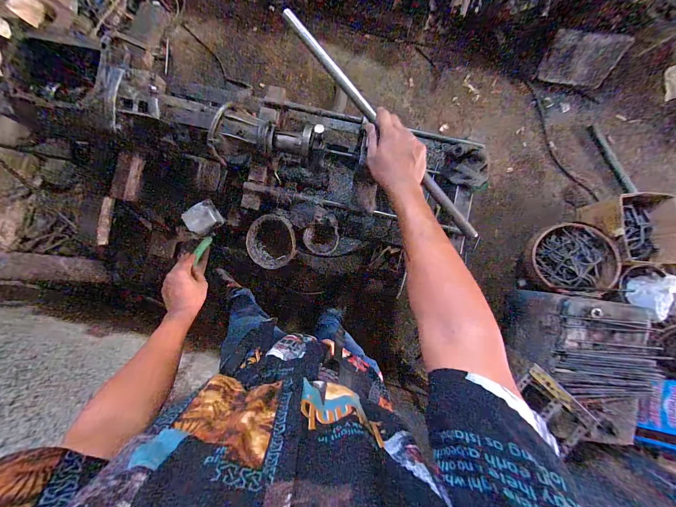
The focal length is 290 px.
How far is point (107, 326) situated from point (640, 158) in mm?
2714

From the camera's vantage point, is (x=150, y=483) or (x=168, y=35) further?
(x=168, y=35)

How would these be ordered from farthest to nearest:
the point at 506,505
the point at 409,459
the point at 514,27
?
1. the point at 514,27
2. the point at 409,459
3. the point at 506,505

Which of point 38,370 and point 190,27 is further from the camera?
point 190,27

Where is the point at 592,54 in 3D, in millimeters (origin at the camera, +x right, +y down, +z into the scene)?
(1160, -907, 1315)

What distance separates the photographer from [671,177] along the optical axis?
1.49 meters

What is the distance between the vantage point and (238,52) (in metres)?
1.38

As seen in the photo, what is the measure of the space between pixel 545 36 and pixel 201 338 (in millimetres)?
2063

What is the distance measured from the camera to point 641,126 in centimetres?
151.1

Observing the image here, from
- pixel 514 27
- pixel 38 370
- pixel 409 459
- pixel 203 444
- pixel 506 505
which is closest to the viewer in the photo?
pixel 506 505

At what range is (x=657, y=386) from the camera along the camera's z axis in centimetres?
114.5

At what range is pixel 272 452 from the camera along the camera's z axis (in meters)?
0.25

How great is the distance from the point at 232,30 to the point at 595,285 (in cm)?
199.3

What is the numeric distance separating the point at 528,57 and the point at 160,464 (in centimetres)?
189.5

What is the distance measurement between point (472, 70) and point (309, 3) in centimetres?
84.0

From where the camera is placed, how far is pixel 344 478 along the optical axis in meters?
0.23

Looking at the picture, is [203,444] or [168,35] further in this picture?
[168,35]

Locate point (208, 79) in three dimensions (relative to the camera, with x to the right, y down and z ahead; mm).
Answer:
(-610, -820, 1359)

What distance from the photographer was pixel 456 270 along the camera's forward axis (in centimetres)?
34.3

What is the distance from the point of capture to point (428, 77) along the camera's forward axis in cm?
140.1

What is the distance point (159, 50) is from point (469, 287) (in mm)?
1687

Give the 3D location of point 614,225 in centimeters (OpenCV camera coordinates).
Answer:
(118.3, -12.2, 123.4)

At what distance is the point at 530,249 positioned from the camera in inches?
51.38
